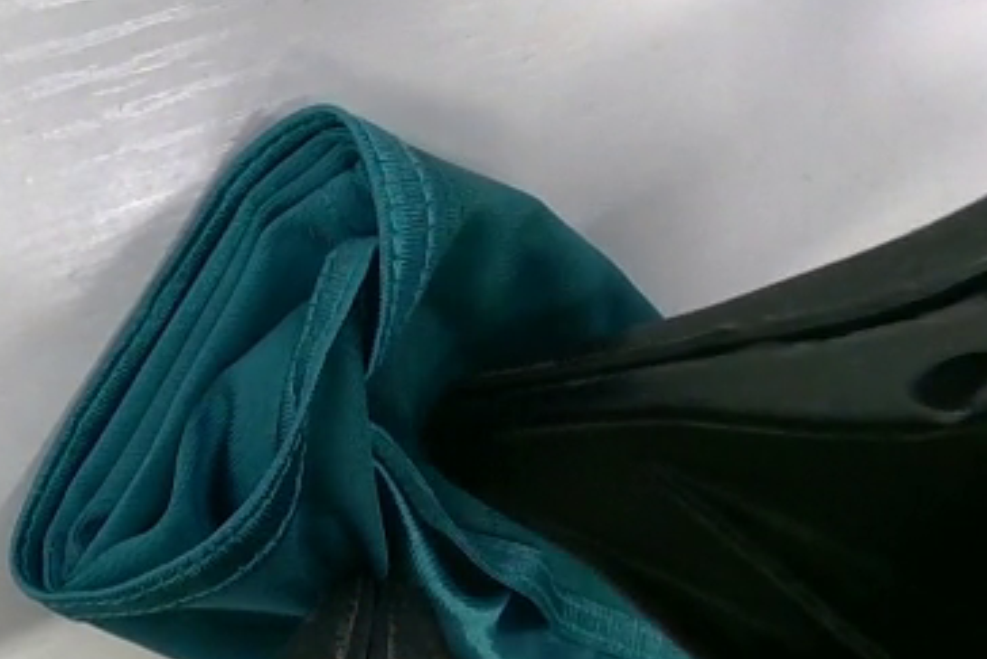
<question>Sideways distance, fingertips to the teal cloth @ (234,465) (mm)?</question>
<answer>18 millimeters left.</answer>
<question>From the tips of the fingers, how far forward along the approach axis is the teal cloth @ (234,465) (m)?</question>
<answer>Approximately 0.007 meters.</answer>
